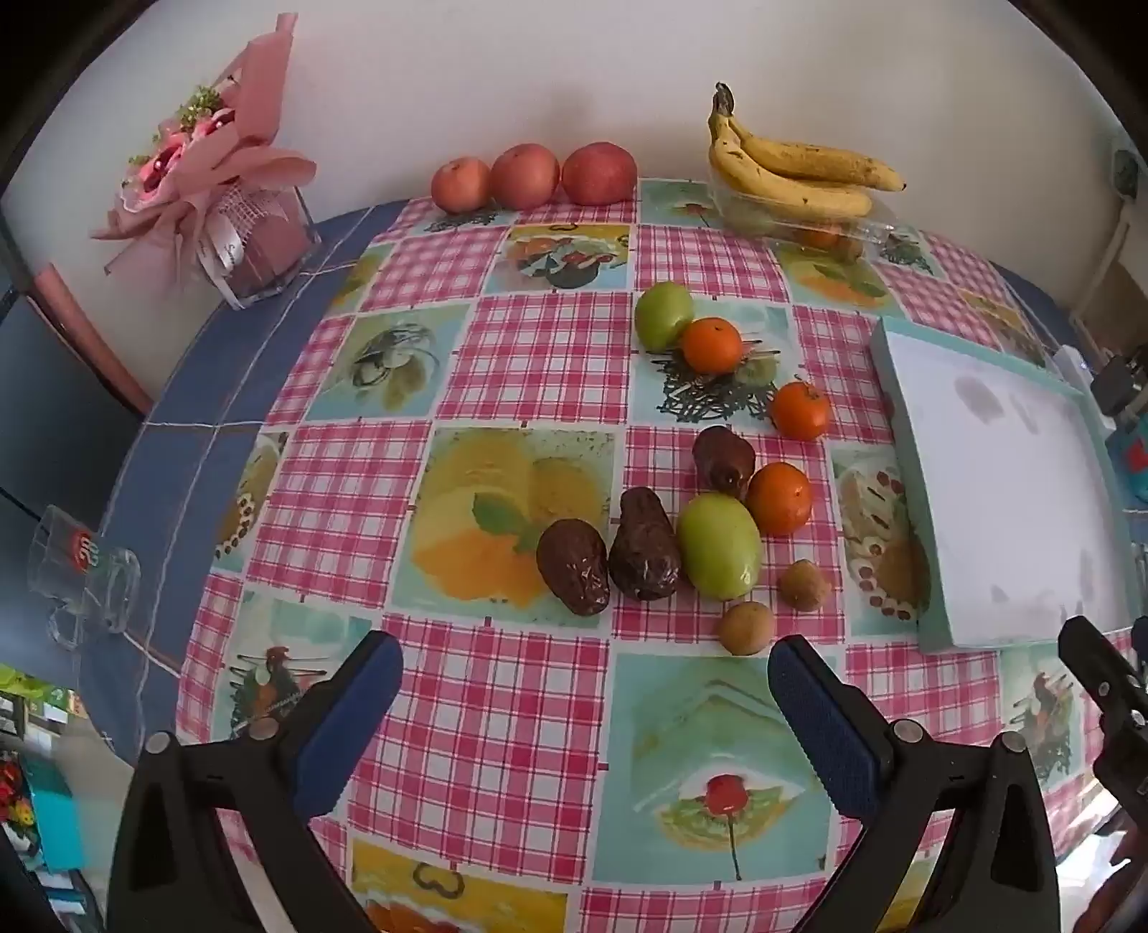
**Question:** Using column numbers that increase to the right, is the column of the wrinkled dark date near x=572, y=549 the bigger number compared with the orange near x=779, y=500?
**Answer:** No.

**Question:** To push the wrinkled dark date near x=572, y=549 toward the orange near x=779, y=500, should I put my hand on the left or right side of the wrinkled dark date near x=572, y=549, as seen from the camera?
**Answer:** Left.

